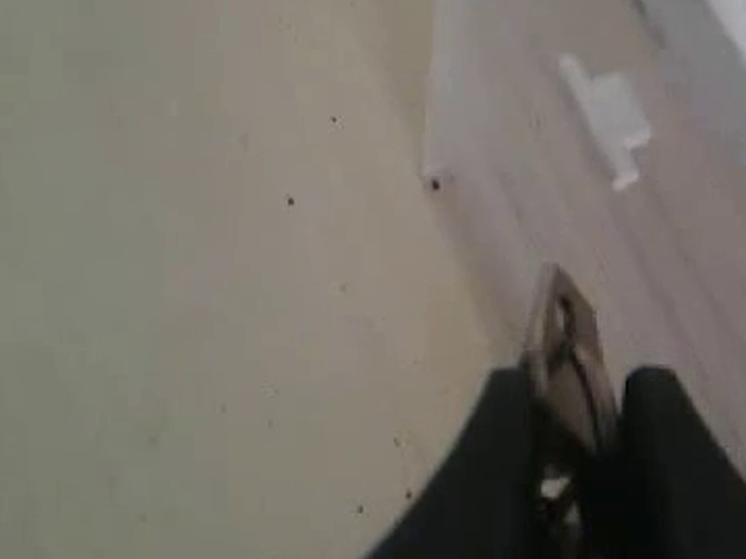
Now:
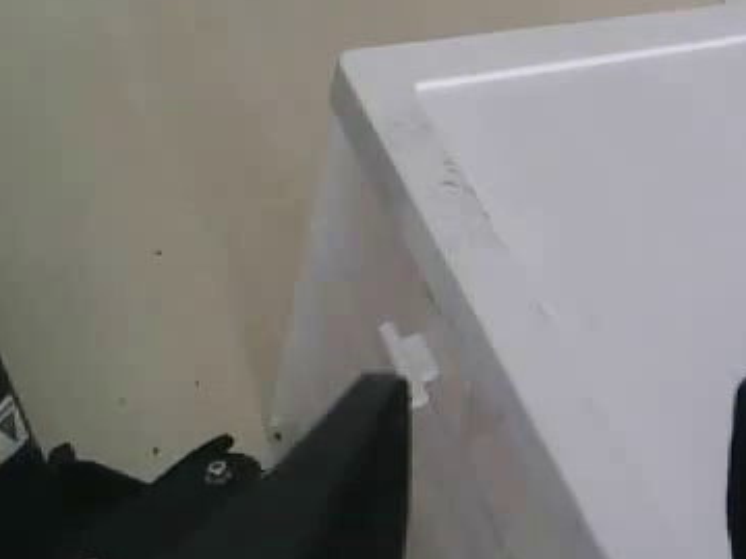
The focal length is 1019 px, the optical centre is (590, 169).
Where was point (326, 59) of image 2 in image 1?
out of view
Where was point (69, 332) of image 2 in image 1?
[170, 57]
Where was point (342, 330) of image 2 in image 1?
[501, 59]
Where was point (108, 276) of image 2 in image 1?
out of view
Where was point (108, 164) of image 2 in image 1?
out of view
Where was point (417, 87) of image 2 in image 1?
out of view
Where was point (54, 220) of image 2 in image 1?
out of view
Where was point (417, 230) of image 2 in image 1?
out of view
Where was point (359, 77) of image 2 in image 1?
out of view
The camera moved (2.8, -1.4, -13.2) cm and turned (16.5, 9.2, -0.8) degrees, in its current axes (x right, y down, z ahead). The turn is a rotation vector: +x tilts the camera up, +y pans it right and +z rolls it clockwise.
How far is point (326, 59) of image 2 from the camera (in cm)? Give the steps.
Same point in image 1: out of view, so can't triangulate
Depth by eye ≈ 66.1 cm
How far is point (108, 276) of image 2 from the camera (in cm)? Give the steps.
Same point in image 1: out of view, so can't triangulate
Depth by eye ≈ 50.5 cm
